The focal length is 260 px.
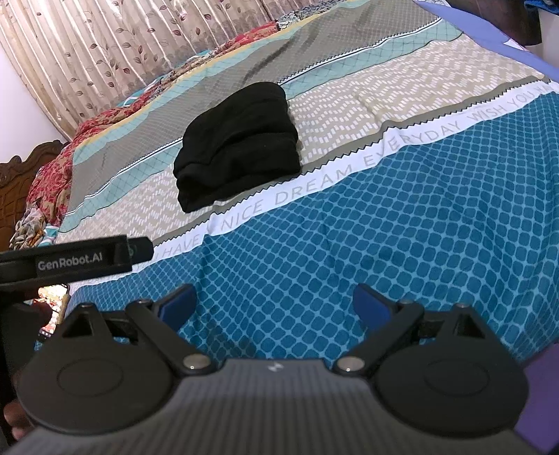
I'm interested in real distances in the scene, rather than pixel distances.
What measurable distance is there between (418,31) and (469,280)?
0.603 m

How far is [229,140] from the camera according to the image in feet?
1.062

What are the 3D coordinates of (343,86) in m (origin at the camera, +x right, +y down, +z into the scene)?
(0.123, -0.251, 0.412)

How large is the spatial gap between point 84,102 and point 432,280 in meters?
1.747

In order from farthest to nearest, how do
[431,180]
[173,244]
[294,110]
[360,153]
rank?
1. [294,110]
2. [173,244]
3. [360,153]
4. [431,180]

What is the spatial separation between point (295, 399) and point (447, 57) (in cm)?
54.2

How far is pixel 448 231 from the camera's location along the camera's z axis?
15.6cm

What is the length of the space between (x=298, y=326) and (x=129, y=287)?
271mm

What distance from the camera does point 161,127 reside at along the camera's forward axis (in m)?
0.644

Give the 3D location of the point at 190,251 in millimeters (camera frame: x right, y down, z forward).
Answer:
(-106, 31, 314)

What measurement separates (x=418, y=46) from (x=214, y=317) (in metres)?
0.618

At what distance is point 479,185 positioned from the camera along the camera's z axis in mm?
164

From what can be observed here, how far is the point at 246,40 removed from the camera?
2.357 feet

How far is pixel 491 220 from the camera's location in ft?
0.477

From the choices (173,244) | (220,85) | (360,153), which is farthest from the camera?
(220,85)

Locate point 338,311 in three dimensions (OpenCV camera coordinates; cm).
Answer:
(4.5, 6.0, 17.7)

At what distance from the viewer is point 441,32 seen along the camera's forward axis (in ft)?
1.233

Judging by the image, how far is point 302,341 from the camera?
172 millimetres

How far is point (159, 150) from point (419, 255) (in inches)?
25.38

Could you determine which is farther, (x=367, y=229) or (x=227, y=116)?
(x=227, y=116)

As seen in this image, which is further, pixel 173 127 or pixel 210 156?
pixel 173 127

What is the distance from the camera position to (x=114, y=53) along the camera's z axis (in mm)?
954

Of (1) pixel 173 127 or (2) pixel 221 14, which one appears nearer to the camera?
(1) pixel 173 127
